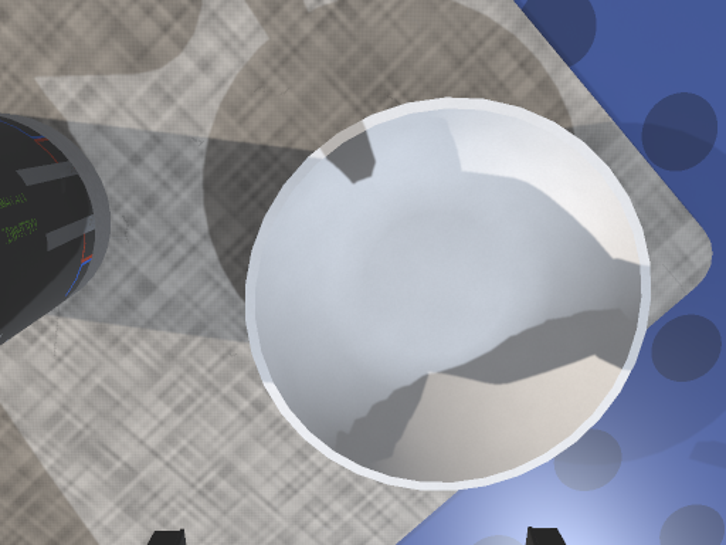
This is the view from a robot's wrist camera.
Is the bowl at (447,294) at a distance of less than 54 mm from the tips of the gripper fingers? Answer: Nope
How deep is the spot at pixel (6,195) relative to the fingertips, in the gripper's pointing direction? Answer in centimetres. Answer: 3.8
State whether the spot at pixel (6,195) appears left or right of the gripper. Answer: left
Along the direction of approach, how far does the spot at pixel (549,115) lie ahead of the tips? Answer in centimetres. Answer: 10.6
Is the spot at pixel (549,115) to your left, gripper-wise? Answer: Nope
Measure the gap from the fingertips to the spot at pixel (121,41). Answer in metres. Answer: 0.162
